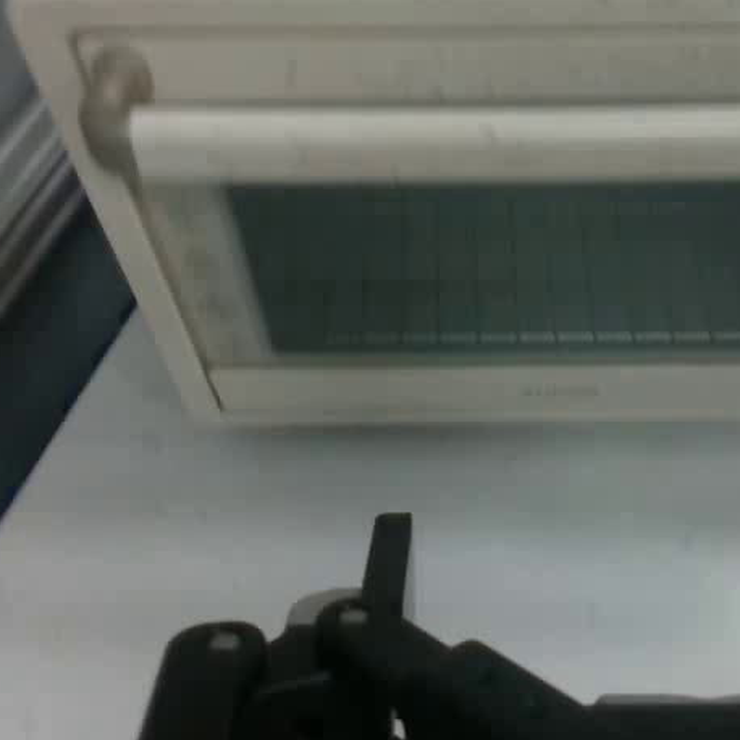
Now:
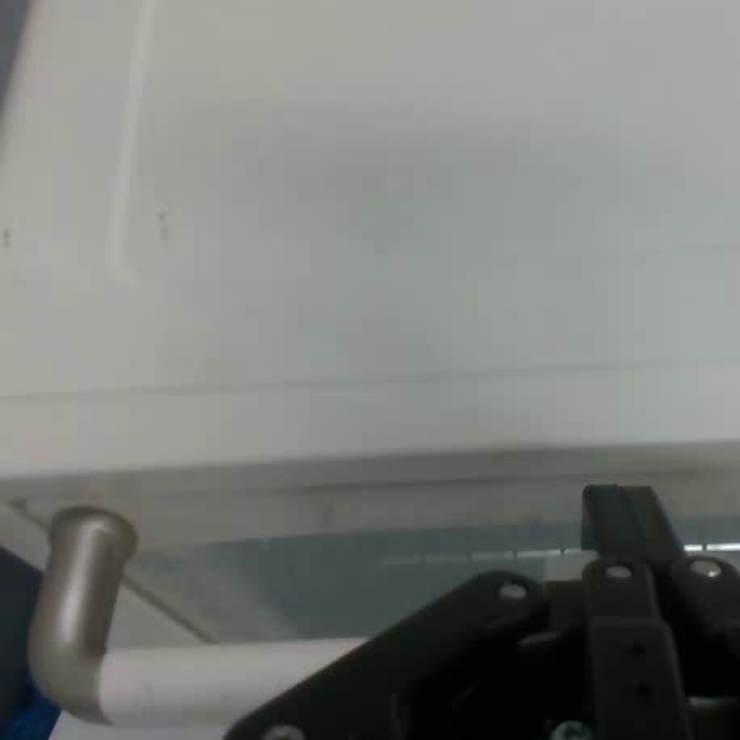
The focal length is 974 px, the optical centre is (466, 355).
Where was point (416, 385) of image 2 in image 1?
out of view
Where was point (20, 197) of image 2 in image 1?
out of view
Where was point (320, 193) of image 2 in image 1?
out of view
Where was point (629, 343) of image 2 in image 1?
out of view
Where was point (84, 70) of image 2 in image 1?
out of view
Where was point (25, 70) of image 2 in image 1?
out of view
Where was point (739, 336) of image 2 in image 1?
out of view
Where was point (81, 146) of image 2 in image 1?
out of view
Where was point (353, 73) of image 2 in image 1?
out of view
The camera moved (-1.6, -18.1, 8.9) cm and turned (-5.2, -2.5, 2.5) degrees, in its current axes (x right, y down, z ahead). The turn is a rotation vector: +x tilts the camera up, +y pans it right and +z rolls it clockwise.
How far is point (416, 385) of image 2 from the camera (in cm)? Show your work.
Same point in image 1: out of view, so can't triangulate
Estimated depth: about 25.0 cm
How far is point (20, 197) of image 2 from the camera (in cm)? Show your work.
Same point in image 1: out of view, so can't triangulate
Estimated depth: about 28.3 cm
